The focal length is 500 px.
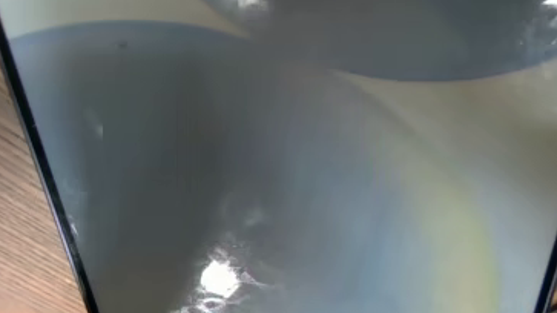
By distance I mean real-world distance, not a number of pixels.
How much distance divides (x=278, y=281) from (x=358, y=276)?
0.012 m

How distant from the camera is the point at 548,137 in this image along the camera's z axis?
6.0 centimetres

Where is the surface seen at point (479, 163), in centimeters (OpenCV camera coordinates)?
(2.6, 0.1, 6.2)

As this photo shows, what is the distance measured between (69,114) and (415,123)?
0.044 m

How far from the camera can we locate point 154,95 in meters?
0.064

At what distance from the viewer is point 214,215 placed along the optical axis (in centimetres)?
7.2

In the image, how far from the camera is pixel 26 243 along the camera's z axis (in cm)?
18.3

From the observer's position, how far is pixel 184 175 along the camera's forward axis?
0.069 m

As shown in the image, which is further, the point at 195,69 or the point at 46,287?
the point at 46,287

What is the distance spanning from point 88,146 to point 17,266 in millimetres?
148

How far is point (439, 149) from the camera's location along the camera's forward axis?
0.062 m

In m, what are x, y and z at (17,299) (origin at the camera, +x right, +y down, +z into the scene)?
(-0.102, 0.057, 0.204)

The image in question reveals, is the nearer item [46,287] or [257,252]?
[257,252]

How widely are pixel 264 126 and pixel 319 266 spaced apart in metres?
0.024

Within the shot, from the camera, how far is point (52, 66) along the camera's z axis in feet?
0.212

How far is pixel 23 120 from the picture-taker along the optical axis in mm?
69

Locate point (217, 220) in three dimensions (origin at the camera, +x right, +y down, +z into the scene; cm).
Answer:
(-0.9, 0.9, 7.2)

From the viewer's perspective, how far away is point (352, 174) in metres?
0.065

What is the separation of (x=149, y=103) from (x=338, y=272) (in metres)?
0.036

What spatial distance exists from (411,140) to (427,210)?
1.1 cm
